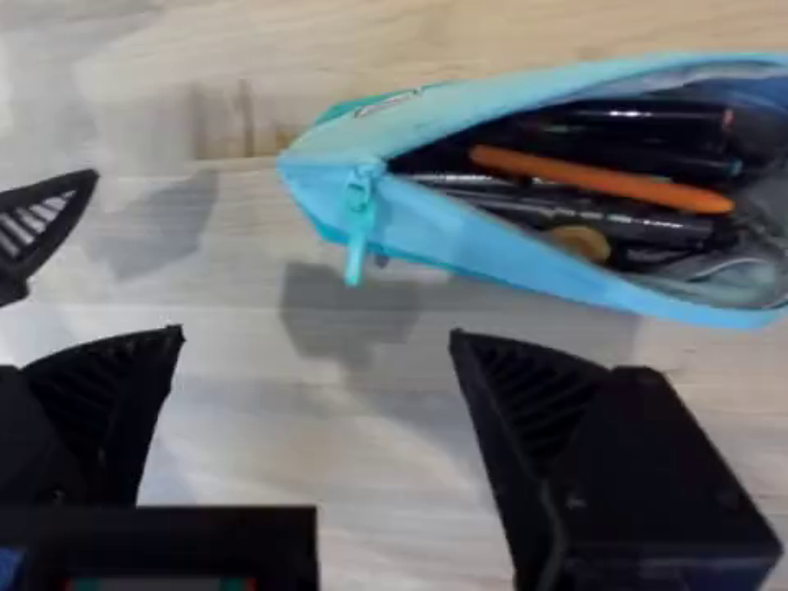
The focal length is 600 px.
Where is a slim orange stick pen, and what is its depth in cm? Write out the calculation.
Position in the image: (598, 178)
Edges: (470, 152), (733, 206)
Apparent span = √((733 − 470)² + (206 − 152)²) = 268 px
True span ≈ 11.4 cm
Depth = focal length × true span / apparent span = 600 × 11.4 / 268 = 25.5 cm
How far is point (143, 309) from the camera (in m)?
0.396
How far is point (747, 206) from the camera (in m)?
0.261
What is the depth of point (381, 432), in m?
0.360
